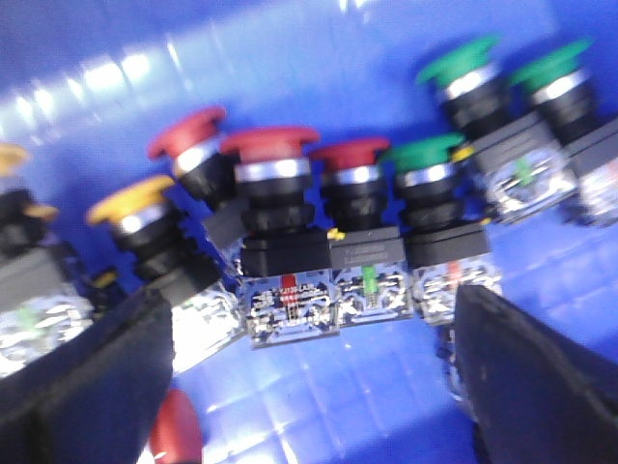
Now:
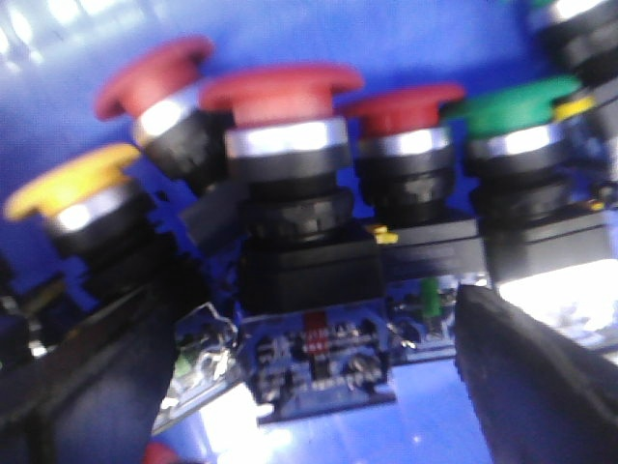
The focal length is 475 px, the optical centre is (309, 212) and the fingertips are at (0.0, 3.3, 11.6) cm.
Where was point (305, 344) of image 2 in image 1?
[282, 296]
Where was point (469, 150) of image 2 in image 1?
[396, 181]
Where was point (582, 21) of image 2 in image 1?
[465, 98]
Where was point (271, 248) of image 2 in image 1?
[261, 237]
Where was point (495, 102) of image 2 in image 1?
[409, 150]
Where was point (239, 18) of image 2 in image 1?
[244, 94]
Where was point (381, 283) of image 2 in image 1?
[331, 260]
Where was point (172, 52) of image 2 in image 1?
[201, 117]
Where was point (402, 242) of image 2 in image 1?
[349, 240]
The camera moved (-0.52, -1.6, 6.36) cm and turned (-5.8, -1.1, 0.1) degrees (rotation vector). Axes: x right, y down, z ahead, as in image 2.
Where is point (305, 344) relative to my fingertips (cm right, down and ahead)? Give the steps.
In image 1: (282, 296)
Lens distortion: small
Without the rotation = (282, 296) rotated by (5.8, 1.1, -0.1) degrees = (292, 247)
Shift in y = 247 − 344 = -97 px
Pixels from centre = 247 − 212 = 35 px
Depth = (focal length × move down − pixels from centre × move ahead) ÷ shift = (475 × (-1.6) − 35 × 6.36) ÷ (-97) = (-760 − 222.6) ÷ (-97) = -982.6 ÷ (-97) = 10.1 cm
Right of the camera = (x − centre x) × depth ÷ focal length = (305 − 309) × 10.1 ÷ 475 = -0.1 cm
Down from the camera = (y − centre y) × depth ÷ focal length = (344 − 212) × 10.1 ÷ 475 = 2.8 cm
Offset = (right, down, depth) − fingertips = (-0.1, 2.8, 10.1) − (0.0, 3.3, 11.6) = (-0.1, -0.5, -1.5) cm
Between the fingers? maybe
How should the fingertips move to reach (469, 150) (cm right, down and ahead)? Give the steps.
In image 1: (396, 181)
Lens distortion: small
Without the rotation = (396, 181) rotated by (5.8, 1.1, -0.1) degrees = (406, 132)
Shift in x = 406 − 469 = -63 px
Pixels from centre = 406 − 309 = 97 px
Depth = (focal length × move right − pixels from centre × move ahead) ÷ shift = (475 × (-0.52) − 97 × 6.36) ÷ (-63) = (-247 − 616.92) ÷ (-63) = -863.92 ÷ (-63) = 13.7 cm
Right of the camera = (x − centre x) × depth ÷ focal length = (469 − 309) × 13.7 ÷ 475 = 4.6 cm
Down from the camera = (y − centre y) × depth ÷ focal length = (150 − 212) × 13.7 ÷ 475 = -1.8 cm
Offset = (right, down, depth) − fingertips = (4.6, -1.8, 13.7) − (0.0, 3.3, 11.6) = (4.6, -5.1, 2.1) cm
Between the fingers? no
